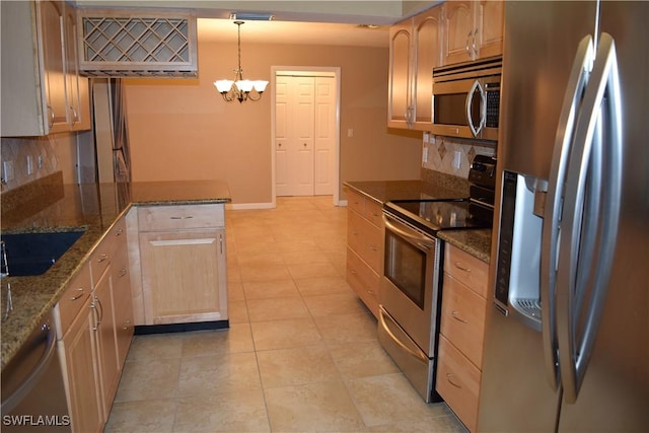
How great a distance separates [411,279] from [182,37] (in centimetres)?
208

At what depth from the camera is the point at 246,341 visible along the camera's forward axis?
332 cm

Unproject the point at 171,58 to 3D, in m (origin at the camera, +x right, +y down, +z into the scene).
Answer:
(-0.98, -1.01, 3.31)

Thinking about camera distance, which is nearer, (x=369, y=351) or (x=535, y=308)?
(x=535, y=308)

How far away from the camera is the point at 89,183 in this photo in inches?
163

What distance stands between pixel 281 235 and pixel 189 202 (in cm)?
299

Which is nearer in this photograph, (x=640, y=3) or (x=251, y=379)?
(x=640, y=3)

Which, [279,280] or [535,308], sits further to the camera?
[279,280]

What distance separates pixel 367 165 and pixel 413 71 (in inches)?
184

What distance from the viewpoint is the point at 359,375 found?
2.88 m

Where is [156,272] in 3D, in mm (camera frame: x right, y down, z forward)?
(-1061, 352, 3268)

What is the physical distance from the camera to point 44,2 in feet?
8.09

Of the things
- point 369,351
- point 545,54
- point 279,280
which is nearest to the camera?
point 545,54

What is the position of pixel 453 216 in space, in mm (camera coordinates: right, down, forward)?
(671, 0, 2684)

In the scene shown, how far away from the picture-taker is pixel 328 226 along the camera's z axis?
261 inches

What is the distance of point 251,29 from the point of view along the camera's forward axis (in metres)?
6.14

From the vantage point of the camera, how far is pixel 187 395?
2664 mm

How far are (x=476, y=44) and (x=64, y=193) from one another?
8.92ft

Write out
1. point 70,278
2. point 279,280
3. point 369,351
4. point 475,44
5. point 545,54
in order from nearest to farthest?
point 545,54 < point 70,278 < point 475,44 < point 369,351 < point 279,280

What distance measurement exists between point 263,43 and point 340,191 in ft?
7.98

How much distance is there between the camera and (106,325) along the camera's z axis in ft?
7.79

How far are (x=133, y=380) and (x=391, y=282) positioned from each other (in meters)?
1.53

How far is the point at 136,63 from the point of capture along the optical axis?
10.8 feet
